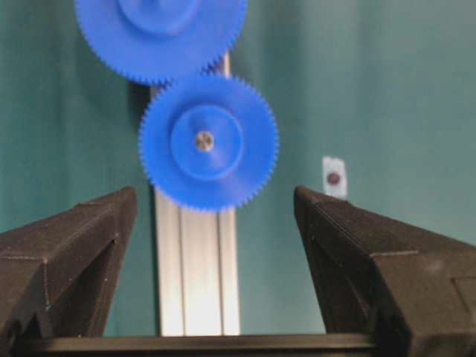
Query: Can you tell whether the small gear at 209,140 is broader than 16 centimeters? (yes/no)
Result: No.
